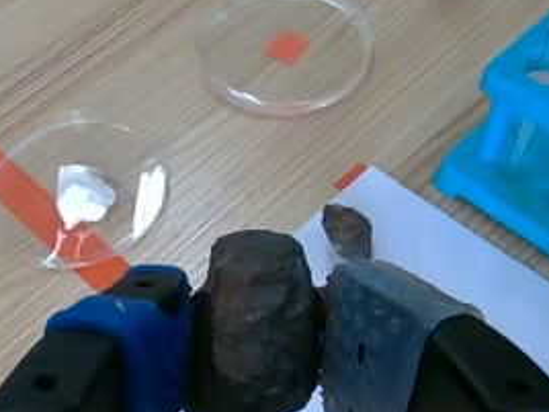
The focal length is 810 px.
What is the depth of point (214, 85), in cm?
41.8
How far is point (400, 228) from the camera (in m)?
0.36
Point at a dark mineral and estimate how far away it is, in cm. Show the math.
Position in the image: (257, 302)
Edge pixels: (197, 332), (319, 342)
Apparent size = sqrt((319 - 197)^2 + (342 - 332)^2) = 122 px
Real size: about 2.0 cm
Distance from the camera = focal length * real size / apparent size = 810 * 2.0 / 122 = 13.3 cm
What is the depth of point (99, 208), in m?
0.37
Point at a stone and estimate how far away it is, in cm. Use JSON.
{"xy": [349, 230], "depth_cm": 34.0}
